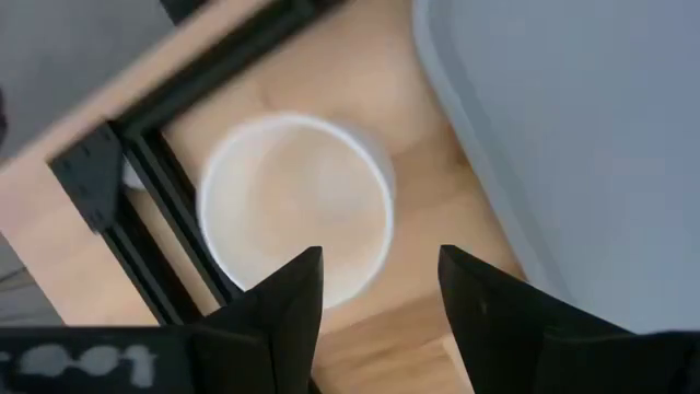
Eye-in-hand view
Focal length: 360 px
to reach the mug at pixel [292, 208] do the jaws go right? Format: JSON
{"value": false}
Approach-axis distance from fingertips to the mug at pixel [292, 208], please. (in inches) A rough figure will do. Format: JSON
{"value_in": 5}
